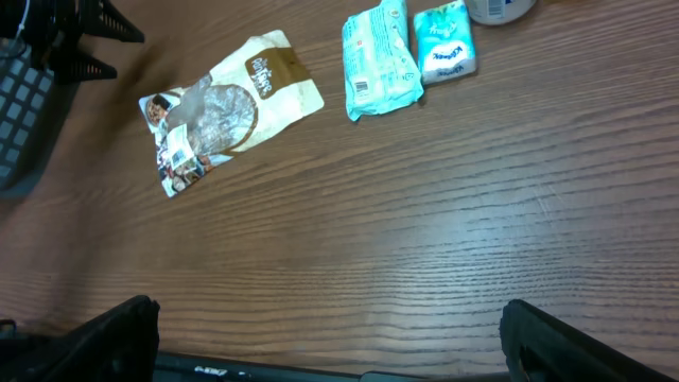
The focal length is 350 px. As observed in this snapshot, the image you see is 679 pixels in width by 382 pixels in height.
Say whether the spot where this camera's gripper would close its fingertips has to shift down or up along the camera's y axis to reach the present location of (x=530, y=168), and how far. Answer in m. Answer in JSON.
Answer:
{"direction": "up", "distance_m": 0.052}

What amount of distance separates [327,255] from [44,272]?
45.3 centimetres

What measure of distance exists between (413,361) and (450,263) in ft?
0.485

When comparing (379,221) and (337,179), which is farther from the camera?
(337,179)

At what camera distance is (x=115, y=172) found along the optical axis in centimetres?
51.3

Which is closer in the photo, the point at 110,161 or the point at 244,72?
the point at 244,72

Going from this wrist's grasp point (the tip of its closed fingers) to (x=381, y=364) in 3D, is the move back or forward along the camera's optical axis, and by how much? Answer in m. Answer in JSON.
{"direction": "forward", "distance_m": 0.049}

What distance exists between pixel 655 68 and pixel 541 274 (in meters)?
0.185

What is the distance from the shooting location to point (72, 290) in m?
0.453

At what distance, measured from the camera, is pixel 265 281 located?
33.7cm

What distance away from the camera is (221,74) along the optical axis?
43.0 cm

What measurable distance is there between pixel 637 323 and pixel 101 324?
284 millimetres

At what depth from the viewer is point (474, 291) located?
0.259m

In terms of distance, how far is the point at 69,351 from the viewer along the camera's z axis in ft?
0.202

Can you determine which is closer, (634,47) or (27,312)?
(634,47)

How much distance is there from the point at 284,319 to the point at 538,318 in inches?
10.50

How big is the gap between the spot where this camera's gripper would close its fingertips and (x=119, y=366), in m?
0.053

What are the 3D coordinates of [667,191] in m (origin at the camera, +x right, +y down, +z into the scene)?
(0.227, 0.001, 0.233)

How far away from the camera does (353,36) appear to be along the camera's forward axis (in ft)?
1.215

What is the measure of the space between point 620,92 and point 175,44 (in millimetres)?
611

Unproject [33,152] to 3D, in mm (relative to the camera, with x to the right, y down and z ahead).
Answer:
(-526, -64, 591)

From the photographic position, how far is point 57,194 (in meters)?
0.555

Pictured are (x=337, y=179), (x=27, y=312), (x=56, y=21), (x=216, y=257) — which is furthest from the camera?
(x=27, y=312)

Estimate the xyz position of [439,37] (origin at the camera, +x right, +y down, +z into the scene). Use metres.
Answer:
(0.098, -0.144, 0.326)

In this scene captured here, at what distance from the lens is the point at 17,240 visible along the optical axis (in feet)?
1.818

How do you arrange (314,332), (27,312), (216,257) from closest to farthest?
(314,332), (216,257), (27,312)

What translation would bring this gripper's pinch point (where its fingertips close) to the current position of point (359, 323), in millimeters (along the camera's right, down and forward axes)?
(19, 77, 191)
